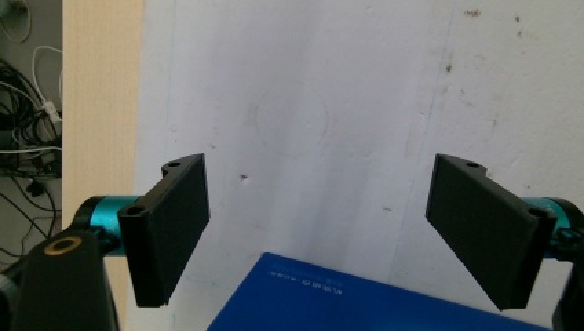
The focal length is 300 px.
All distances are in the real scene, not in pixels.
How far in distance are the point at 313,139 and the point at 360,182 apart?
0.04 meters

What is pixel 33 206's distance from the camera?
108.1cm

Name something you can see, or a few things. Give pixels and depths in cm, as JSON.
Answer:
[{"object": "blue box", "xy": [358, 301], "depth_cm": 18.2}, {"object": "white sheet", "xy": [309, 104], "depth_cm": 19.8}]

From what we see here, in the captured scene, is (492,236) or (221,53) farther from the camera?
(221,53)

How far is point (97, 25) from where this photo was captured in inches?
9.20

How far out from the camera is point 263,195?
216 mm

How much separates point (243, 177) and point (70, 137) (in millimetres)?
160

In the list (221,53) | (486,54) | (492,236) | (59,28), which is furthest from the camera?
(59,28)

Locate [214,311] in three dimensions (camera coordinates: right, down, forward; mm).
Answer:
(-63, 118, 242)

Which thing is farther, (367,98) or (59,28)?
(59,28)

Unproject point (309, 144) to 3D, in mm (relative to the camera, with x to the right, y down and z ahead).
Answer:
(11, -15, 202)

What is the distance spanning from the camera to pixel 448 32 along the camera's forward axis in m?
0.17

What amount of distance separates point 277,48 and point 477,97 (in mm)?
126

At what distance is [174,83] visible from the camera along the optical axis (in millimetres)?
217

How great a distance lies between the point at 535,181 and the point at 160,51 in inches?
10.23

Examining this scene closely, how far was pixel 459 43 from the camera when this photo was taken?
0.17 meters

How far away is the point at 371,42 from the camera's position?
18.3 cm

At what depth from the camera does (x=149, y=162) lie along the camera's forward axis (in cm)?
23.3
